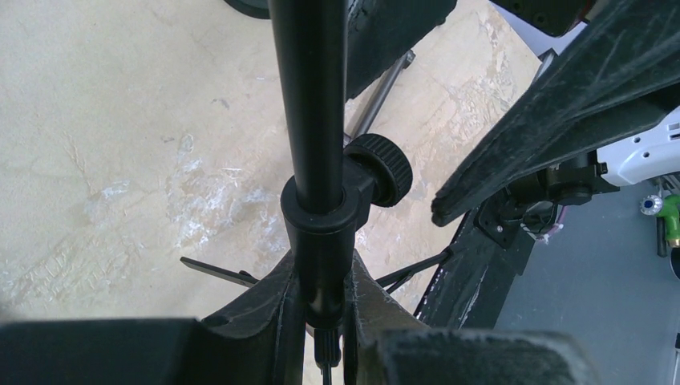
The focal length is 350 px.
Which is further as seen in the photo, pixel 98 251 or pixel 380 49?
pixel 98 251

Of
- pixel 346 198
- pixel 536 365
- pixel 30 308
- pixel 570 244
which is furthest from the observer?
pixel 570 244

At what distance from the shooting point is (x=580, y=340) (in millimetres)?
533

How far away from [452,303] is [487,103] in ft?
1.052

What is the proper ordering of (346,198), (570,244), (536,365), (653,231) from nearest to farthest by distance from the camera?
(536,365), (346,198), (570,244), (653,231)

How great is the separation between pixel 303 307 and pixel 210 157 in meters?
0.292

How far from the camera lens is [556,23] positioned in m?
0.115

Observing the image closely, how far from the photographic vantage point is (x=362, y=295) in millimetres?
90

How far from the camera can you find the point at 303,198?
78 mm

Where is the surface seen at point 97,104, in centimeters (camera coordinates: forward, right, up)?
(32.8, -23.9, 8.7)

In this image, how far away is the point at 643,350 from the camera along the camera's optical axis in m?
0.591

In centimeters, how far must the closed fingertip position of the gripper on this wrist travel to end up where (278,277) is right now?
4.8

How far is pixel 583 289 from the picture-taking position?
557 millimetres

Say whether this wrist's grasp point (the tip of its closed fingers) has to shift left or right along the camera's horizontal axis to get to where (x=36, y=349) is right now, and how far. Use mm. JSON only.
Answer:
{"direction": "left", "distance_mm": 21}

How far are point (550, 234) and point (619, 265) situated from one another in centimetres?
18.3

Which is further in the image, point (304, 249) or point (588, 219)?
point (588, 219)

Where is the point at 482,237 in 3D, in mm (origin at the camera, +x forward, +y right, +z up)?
(490, 195, -59)

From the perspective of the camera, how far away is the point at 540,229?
52.8 centimetres

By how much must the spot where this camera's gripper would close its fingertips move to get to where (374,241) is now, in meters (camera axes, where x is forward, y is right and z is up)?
(0.275, 0.044, -0.033)

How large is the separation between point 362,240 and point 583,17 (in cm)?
33.2

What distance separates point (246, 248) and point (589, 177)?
39.2 centimetres

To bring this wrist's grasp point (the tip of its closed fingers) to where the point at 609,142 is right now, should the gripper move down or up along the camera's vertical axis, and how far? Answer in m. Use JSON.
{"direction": "up", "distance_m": 0.041}

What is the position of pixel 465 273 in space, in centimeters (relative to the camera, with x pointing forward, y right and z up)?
(46.7, 16.3, -10.5)

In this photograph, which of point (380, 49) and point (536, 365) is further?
point (380, 49)

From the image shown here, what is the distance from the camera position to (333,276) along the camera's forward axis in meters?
0.100

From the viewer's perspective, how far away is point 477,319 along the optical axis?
18.00 inches

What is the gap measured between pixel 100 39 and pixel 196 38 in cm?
9.1
